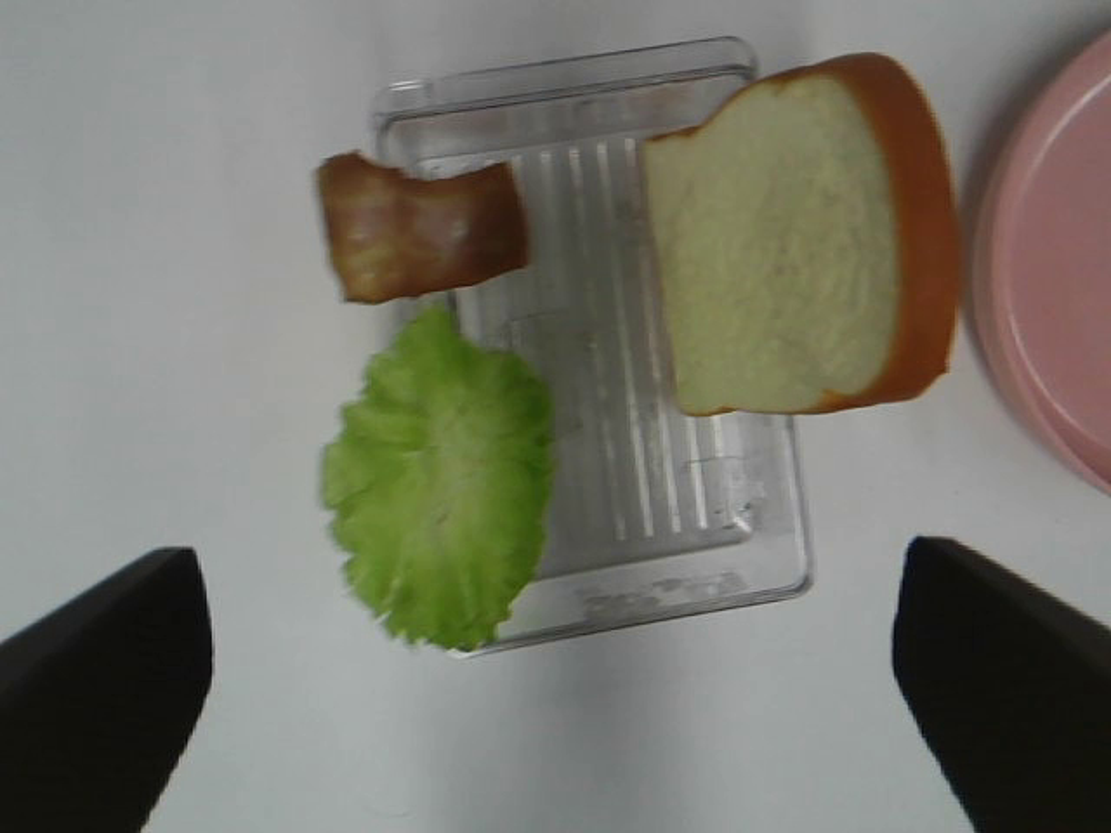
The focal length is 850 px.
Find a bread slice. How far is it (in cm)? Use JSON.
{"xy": [804, 216], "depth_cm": 23.9}
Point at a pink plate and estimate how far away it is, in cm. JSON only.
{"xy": [1044, 247], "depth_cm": 34.4}
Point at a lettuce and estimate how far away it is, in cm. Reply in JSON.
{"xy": [438, 464], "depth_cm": 29.5}
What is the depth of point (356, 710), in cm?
34.3
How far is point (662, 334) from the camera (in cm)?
34.5
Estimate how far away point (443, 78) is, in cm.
33.5
